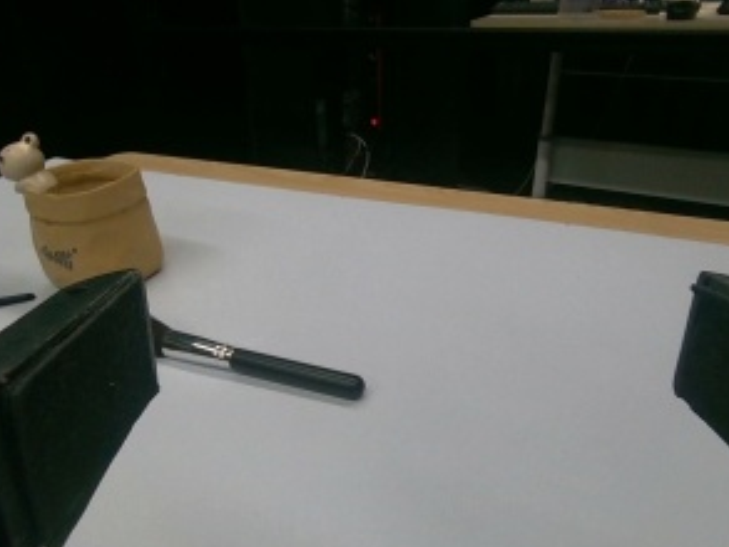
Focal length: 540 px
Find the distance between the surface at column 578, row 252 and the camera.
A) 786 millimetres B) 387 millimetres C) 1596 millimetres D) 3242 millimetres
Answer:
B) 387 millimetres
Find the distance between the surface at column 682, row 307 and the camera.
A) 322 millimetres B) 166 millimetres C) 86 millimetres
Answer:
A) 322 millimetres
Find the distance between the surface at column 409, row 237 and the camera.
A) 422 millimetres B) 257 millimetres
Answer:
A) 422 millimetres
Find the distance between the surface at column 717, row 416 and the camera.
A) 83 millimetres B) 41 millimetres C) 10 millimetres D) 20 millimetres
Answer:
A) 83 millimetres
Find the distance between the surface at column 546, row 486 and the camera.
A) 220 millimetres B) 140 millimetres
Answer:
A) 220 millimetres
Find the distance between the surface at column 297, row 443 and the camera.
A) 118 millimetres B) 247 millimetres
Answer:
B) 247 millimetres
